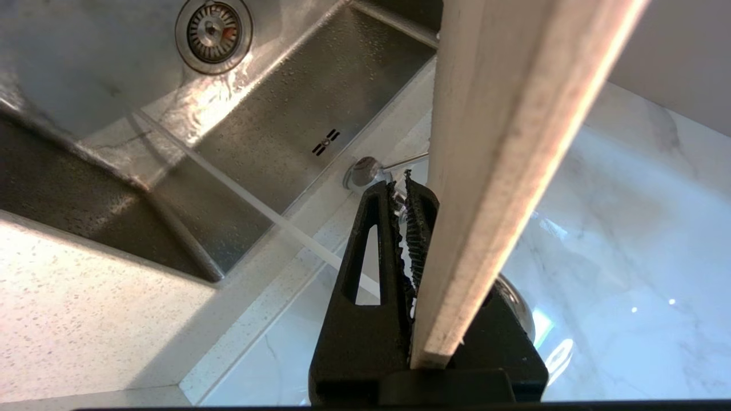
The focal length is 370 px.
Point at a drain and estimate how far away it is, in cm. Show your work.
Location: (214, 21)
Edge pixels: (176, 37), (251, 37)
Apparent size = 251 - 176 = 75 px
Physical size ≈ 10.9 cm
Depth = focal length × physical size / apparent size = 370 × 10.9 / 75 = 53.8 cm
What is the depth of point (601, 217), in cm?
55.5
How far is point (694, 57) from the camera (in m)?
0.540
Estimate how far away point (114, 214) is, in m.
0.431
